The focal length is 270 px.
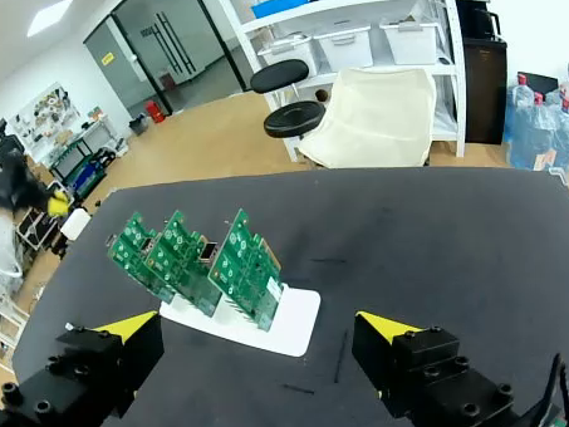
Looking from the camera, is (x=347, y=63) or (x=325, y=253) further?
(x=347, y=63)

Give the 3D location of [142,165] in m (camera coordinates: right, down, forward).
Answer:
(-1.768, -0.627, 2.959)

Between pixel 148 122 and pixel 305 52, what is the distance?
3992 millimetres

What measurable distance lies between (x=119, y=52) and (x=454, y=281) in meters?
4.899

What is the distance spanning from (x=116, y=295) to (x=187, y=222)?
7.96 inches

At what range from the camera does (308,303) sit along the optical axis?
28.7cm

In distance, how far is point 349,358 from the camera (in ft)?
0.754

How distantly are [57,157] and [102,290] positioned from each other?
13.409 ft

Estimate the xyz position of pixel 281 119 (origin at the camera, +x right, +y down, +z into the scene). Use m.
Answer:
(-0.008, -0.450, 1.223)

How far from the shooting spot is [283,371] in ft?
0.794

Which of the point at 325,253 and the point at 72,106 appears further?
the point at 72,106

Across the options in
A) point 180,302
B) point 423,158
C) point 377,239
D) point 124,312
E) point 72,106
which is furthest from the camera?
point 72,106

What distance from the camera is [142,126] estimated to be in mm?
4032

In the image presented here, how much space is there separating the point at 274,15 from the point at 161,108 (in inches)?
142.11

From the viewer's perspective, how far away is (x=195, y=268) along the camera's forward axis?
258mm

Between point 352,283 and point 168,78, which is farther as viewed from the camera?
point 168,78

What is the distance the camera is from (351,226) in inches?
13.66

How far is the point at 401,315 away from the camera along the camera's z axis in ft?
0.794

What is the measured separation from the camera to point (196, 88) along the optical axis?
3.531m

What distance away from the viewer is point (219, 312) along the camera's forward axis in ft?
1.020

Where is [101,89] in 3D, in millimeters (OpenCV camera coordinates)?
(-3214, -2275, 3524)

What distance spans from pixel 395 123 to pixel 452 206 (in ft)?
2.792

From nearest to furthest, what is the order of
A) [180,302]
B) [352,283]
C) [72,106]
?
[352,283] < [180,302] < [72,106]
